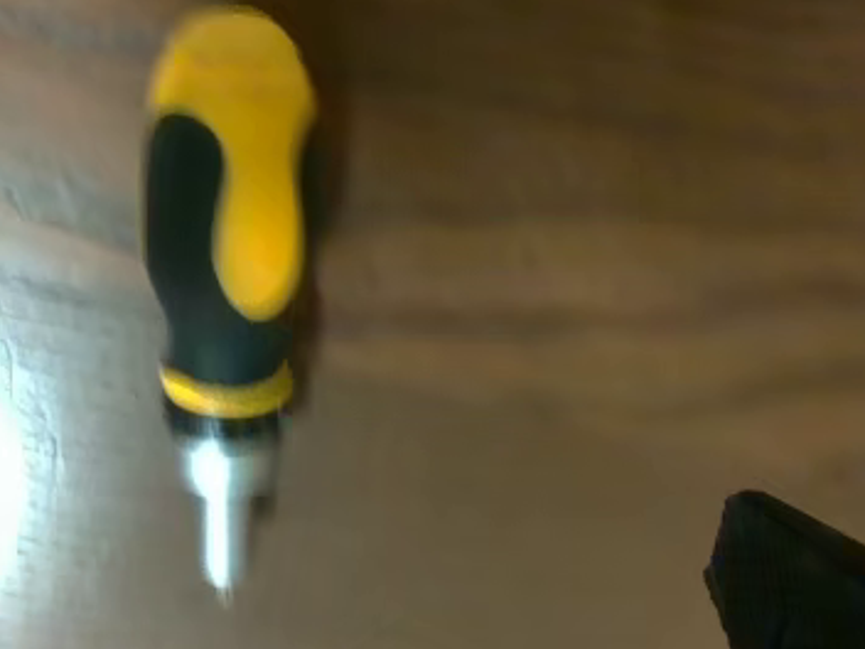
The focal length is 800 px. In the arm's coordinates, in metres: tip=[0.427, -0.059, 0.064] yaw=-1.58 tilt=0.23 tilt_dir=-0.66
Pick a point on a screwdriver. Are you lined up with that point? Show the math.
Screwdriver: pixel (229, 102)
Spot straight below the gripper: (284, 390)
Error right in the image ~ -0.009 m
Error up in the image ~ 0.052 m
Image right, in the arm's axes = (cos(yaw), sin(yaw)) = (cos(-1.58), sin(-1.58)) = (-0.009, -1.000)
Image up, in the arm's axes = (-sin(yaw), cos(yaw)) = (1.000, -0.009)
Move = error right * image right + error up * image up = -0.009 * (-0.009, -1.000) + 0.052 * (1.000, -0.009) = (0.052, 0.009) m
Target = tip + move = (0.427, -0.059) + (0.052, 0.009) = (0.479, -0.050) m
Distance to move = sqrt(0.052**2 + 0.009**2) = 0.053 m
Lined up (within 0.02 m)? 0.053 >= 0.02, so no
